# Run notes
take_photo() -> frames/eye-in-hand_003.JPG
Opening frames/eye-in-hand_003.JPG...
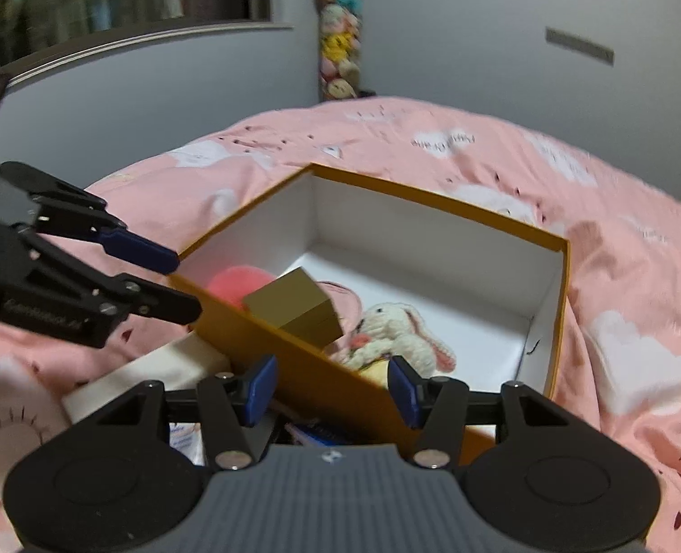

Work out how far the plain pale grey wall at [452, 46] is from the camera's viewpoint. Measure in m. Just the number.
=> 1.627
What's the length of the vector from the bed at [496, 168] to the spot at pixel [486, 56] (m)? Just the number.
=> 1.526
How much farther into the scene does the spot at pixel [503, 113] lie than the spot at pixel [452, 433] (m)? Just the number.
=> 1.638
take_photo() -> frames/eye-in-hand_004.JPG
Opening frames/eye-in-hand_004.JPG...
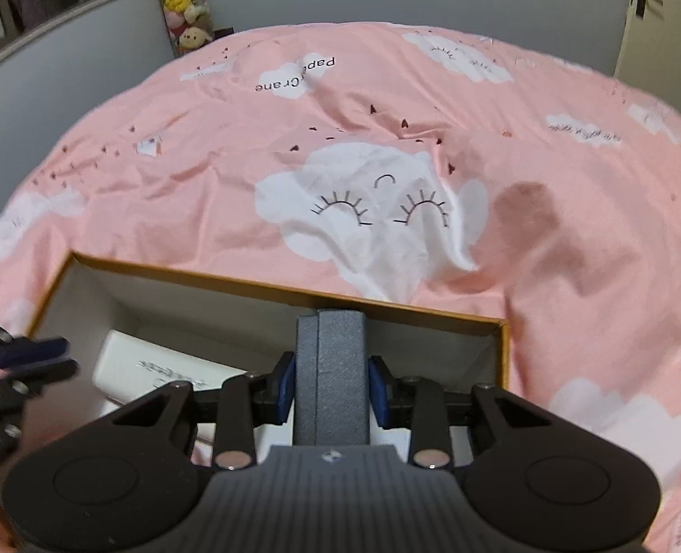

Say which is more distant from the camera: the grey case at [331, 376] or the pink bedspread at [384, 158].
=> pink bedspread
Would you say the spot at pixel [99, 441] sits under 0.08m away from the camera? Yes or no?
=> Yes.
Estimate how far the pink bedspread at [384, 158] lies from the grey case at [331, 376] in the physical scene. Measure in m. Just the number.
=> 0.264
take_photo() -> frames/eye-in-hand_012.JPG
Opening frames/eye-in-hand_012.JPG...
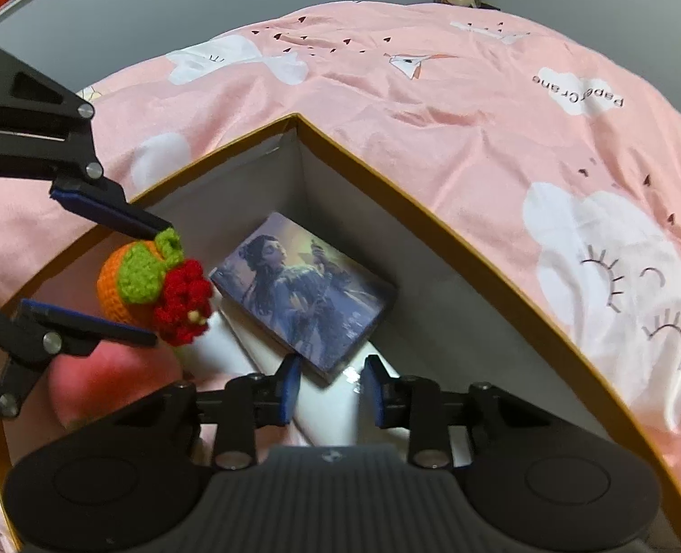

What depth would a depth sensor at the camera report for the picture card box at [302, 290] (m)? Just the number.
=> 0.173
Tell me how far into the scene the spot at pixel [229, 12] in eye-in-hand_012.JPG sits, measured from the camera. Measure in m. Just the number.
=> 0.978
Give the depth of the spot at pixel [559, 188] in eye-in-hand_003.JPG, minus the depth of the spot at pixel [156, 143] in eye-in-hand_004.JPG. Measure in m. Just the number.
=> 0.164
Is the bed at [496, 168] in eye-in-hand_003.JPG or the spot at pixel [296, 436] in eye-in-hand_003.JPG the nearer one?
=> spot at pixel [296, 436] in eye-in-hand_003.JPG
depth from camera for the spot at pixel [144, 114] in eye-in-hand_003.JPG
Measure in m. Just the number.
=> 1.192
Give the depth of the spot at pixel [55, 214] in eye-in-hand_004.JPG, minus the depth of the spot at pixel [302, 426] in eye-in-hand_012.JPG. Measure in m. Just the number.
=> 0.165
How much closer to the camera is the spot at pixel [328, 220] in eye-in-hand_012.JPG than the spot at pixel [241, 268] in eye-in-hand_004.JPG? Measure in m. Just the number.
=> 0.107
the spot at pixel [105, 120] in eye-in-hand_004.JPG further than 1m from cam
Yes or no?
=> No.
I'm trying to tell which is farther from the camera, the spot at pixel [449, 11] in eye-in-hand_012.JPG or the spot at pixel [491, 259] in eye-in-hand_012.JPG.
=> spot at pixel [449, 11] in eye-in-hand_012.JPG
